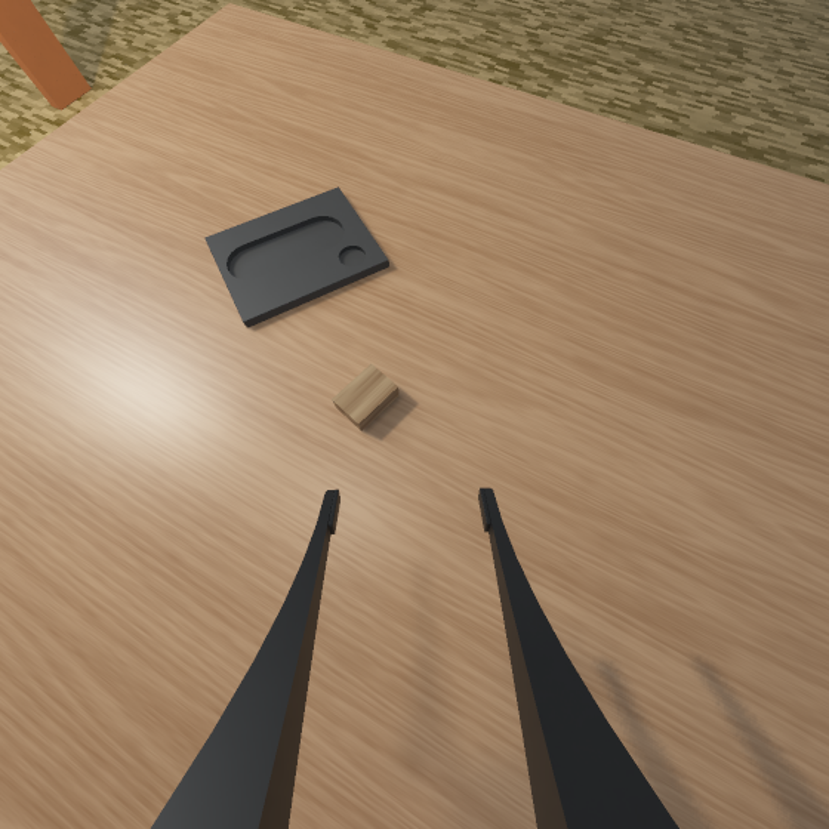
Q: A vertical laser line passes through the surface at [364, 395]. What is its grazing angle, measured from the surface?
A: approx. 90°
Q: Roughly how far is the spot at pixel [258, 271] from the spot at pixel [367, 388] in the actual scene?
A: approx. 17.8 centimeters
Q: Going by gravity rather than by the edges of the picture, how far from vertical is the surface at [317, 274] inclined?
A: approx. 90°
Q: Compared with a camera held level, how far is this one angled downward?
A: approx. 68°
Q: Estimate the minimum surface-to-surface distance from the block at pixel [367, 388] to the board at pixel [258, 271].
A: approx. 9.9 centimeters
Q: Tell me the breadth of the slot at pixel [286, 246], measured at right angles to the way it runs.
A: approx. 4.7 centimeters
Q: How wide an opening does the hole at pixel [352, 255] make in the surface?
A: approx. 2.7 centimeters
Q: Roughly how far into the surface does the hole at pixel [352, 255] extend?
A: approx. 0.5 centimeters
